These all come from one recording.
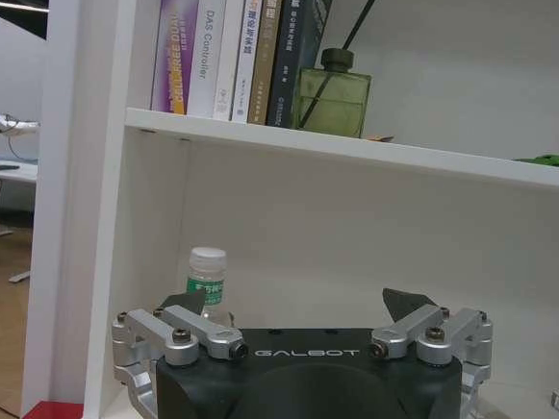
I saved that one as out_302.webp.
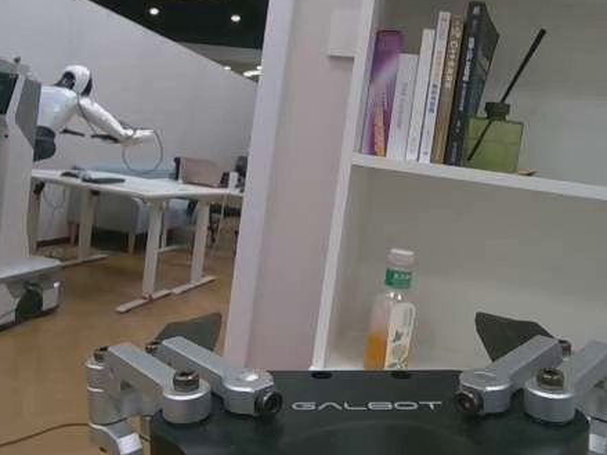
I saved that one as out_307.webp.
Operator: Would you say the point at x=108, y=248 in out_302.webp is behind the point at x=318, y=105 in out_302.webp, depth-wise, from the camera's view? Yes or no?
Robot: no
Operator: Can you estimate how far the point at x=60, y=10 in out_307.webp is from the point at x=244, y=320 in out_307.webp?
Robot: 417.1 centimeters
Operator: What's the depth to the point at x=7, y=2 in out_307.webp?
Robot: 389.3 centimeters
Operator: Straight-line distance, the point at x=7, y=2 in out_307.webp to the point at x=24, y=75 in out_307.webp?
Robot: 174.8 centimeters
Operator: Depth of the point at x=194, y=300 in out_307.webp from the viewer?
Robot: 371.8 centimeters
